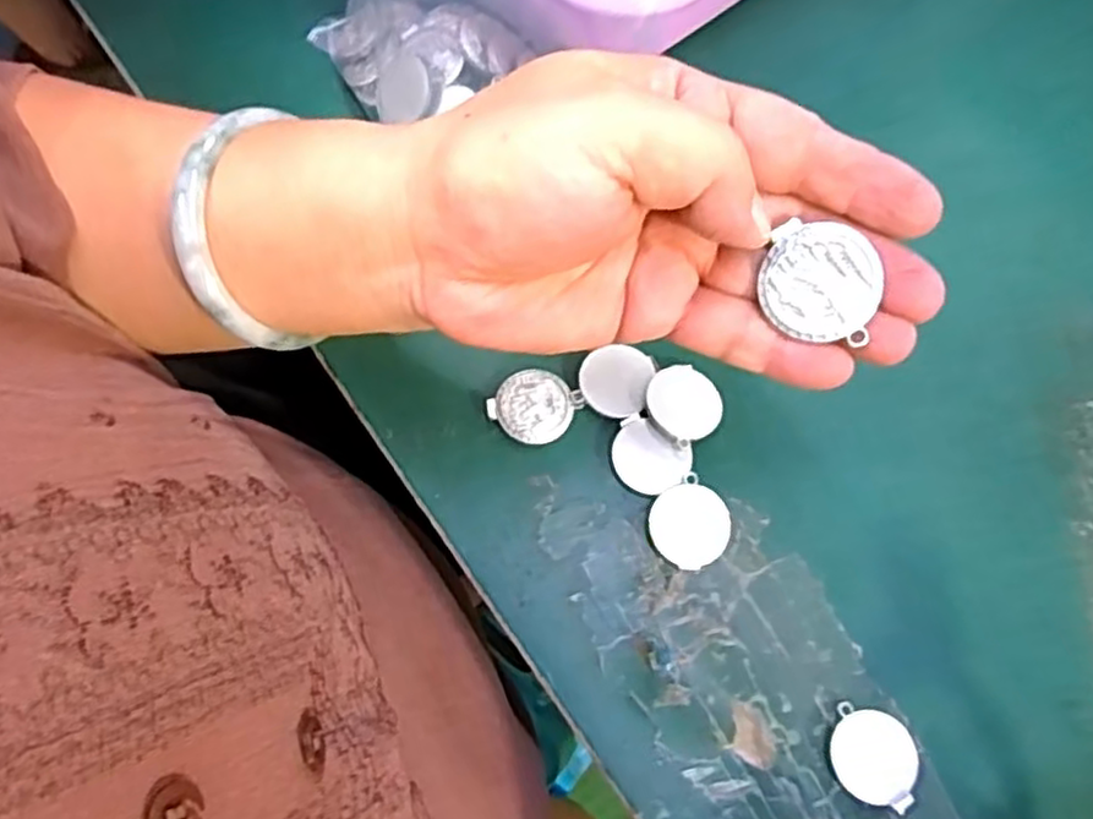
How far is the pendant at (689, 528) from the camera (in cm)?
30.5
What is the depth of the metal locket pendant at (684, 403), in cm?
31.6
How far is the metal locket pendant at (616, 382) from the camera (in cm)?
32.0
